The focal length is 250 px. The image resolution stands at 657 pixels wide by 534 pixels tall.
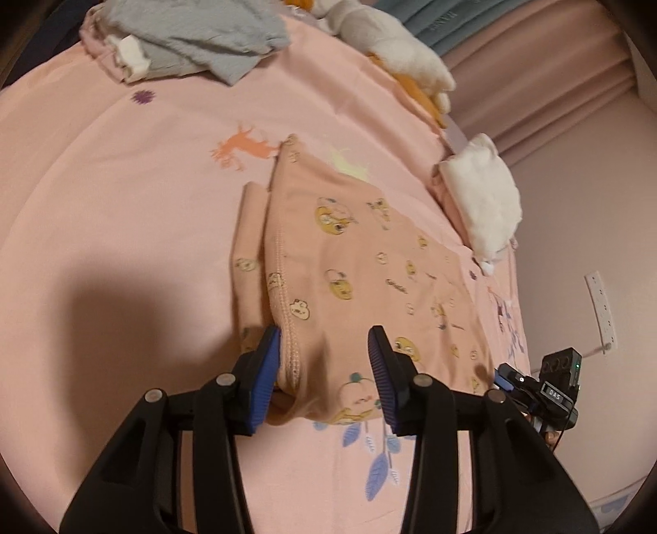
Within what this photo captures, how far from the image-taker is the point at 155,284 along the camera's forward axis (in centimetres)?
11.9

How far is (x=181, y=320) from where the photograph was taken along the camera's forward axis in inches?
4.82

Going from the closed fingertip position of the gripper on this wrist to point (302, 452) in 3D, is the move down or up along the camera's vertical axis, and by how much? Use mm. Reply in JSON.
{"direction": "down", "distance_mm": 81}

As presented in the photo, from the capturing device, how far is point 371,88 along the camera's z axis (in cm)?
37.4

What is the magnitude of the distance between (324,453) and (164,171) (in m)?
0.23

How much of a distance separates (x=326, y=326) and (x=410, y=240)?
203 mm

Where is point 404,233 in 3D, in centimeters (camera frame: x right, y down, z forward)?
(9.9, -4.5, 32.0)

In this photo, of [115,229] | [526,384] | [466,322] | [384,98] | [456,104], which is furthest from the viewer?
[456,104]

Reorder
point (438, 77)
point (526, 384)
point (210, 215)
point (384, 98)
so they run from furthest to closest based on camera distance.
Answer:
point (438, 77) > point (384, 98) > point (526, 384) > point (210, 215)

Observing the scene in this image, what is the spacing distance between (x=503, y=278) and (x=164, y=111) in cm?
88.8

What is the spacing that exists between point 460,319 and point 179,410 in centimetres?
35.4

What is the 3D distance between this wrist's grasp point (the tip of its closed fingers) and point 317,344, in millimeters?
25

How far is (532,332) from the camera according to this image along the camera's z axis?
0.97m

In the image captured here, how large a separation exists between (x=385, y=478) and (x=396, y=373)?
15.6 cm

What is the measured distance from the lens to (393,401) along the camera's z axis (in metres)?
0.07

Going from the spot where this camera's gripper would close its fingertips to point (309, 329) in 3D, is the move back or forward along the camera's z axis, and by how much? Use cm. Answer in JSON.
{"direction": "forward", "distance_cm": 2.2}

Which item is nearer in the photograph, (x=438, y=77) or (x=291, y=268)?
(x=291, y=268)

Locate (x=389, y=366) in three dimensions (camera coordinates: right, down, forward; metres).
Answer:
(0.023, 0.037, 0.088)

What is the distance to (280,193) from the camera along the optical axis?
19.8 cm

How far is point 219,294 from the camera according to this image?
14.5cm

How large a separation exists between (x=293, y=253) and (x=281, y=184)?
0.219 ft

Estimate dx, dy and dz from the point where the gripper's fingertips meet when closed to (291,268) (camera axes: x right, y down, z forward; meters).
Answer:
(-0.026, -0.035, 0.040)

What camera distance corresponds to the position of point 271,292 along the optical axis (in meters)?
0.14

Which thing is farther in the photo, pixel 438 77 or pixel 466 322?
pixel 438 77

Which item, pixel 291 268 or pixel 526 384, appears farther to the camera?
pixel 526 384

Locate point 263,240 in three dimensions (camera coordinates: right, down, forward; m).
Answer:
(-0.046, -0.019, 0.171)

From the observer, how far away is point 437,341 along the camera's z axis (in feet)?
0.84
